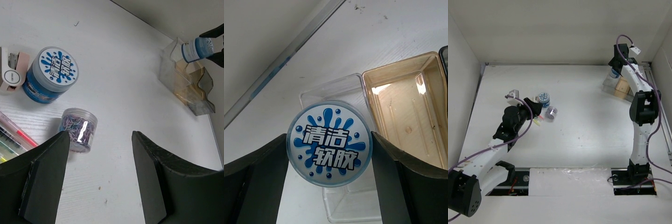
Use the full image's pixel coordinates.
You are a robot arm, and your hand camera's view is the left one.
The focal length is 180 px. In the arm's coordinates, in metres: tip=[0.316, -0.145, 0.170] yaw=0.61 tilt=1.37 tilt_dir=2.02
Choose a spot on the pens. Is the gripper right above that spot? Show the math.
Pens: pixel (3, 119)
Spot straight below the gripper: (35, 161)
Offset right in the picture: about -0.055 m
Offset up in the picture: about 0.050 m
Picture right, in the arm's axes = (cos(yaw), sin(yaw)) = (cos(0.61), sin(0.61)) = (0.820, 0.573)
Picture up, in the arm's axes = (-sin(yaw), cos(yaw)) = (-0.573, 0.820)
Move = offset right * picture right + offset up * picture up = -0.055 * (0.820, 0.573) + 0.050 * (-0.573, 0.820) = (-0.074, 0.009) m
New position = tip + move = (0.316, -0.145) + (-0.074, 0.009) = (0.242, -0.136) m
Length of the move = sqrt((-0.074)^2 + 0.009^2) = 0.075 m
Lined up (within 0.02 m)? 0.075 >= 0.02, so no
